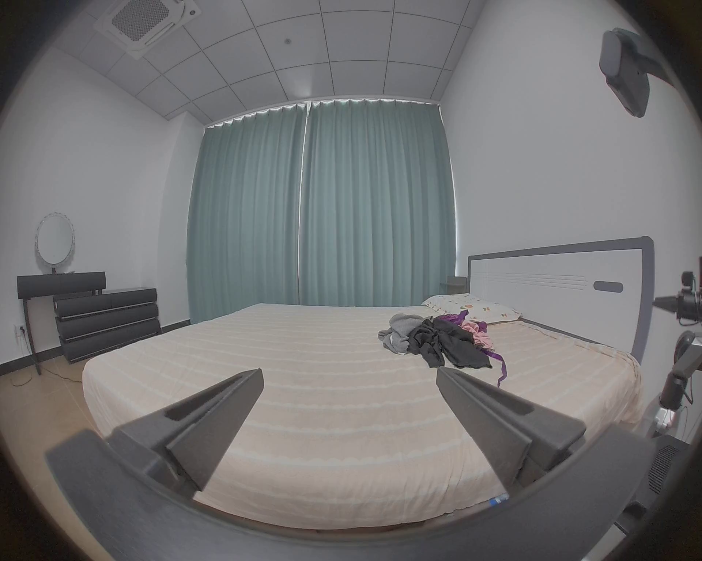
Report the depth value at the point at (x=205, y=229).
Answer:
around 6.6 feet
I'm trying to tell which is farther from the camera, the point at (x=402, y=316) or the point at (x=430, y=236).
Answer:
the point at (x=430, y=236)
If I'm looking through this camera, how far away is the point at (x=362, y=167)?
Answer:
around 6.2 feet
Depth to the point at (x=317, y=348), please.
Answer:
around 2.4 feet
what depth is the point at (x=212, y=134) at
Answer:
around 6.3 feet
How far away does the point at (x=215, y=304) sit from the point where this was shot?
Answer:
around 6.8 feet
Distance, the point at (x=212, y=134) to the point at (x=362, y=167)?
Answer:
around 7.6 feet
